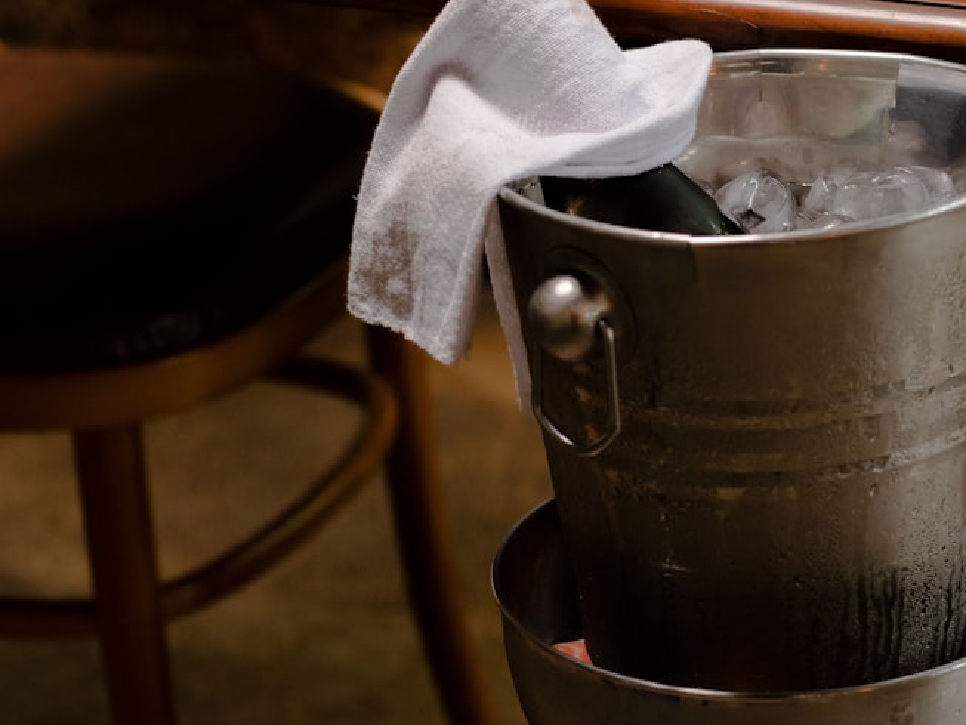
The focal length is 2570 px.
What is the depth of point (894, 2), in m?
1.020
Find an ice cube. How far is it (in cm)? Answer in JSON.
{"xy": [879, 194], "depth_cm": 97.9}
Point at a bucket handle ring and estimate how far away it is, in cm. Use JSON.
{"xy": [574, 342], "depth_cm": 90.0}
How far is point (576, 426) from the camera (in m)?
0.940
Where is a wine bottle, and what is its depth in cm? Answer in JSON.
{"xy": [580, 193], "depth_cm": 99.2}
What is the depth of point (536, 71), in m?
0.958
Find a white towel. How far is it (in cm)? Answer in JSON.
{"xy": [500, 133], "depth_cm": 94.7}
